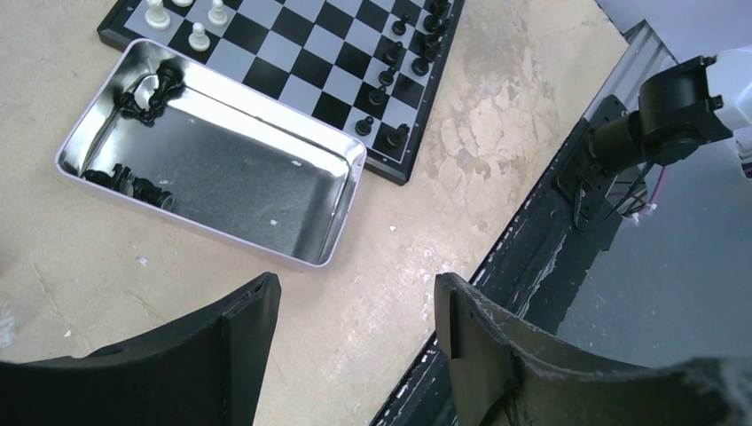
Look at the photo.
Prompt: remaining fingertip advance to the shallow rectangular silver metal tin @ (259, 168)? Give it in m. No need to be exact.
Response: 0.17m along the approach axis.

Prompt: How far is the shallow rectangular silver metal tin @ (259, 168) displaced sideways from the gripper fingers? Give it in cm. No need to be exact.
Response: About 10cm left.

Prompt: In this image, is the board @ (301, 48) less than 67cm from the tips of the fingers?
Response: Yes.

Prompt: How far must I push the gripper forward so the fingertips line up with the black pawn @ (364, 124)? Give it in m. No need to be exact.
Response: Around 0.22m forward.

